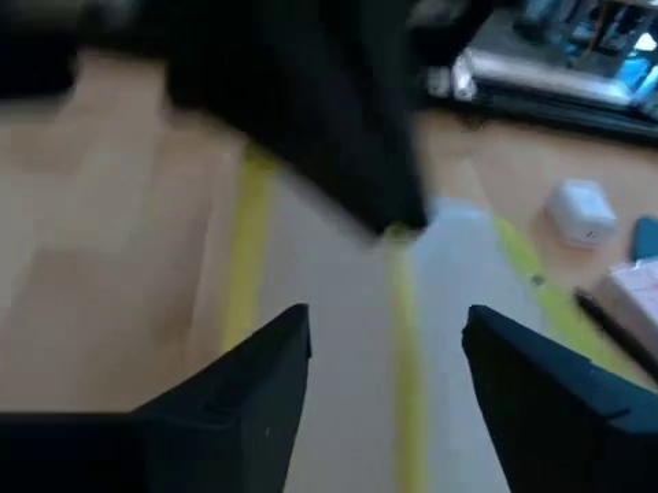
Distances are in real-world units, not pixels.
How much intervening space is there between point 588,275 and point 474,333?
10.98 inches

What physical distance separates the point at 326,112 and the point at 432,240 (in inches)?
8.71

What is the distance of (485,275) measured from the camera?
0.301 metres

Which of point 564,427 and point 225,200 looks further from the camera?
point 225,200

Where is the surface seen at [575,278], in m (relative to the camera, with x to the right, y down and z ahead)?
(0.179, 0.023, 0.318)

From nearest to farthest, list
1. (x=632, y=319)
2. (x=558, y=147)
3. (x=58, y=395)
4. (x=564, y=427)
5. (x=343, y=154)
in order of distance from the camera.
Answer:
(x=564, y=427) < (x=343, y=154) < (x=58, y=395) < (x=632, y=319) < (x=558, y=147)

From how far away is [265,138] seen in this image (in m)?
0.126

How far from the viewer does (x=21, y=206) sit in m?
0.260

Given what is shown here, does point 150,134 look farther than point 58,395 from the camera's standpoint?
Yes

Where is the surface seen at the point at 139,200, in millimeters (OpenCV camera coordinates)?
(-118, -29, 282)

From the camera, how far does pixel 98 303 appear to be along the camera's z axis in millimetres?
227

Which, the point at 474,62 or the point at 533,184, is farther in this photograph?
the point at 474,62

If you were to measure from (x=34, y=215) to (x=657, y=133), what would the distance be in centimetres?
61.1

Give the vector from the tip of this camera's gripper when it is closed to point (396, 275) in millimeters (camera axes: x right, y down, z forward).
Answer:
(30, 0, 174)

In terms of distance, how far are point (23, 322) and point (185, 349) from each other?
0.076m

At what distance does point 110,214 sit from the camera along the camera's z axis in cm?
27.0

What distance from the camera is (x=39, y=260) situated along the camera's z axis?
23.7cm

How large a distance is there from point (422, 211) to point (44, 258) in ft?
0.708

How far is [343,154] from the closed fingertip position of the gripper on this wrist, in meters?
0.043

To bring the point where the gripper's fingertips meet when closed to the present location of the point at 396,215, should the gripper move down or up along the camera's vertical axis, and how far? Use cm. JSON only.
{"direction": "up", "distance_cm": 2.6}

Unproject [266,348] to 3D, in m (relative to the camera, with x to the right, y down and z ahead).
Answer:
(-0.011, 0.018, 0.081)

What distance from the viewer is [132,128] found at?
332 millimetres

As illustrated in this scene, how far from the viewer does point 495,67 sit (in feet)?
1.845

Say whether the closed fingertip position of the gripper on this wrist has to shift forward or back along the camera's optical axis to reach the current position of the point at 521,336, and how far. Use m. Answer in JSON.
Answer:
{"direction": "back", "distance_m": 0.024}

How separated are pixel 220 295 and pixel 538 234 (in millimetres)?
248

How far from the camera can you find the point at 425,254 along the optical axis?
30.3 cm

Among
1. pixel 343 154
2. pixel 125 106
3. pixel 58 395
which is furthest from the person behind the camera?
pixel 125 106
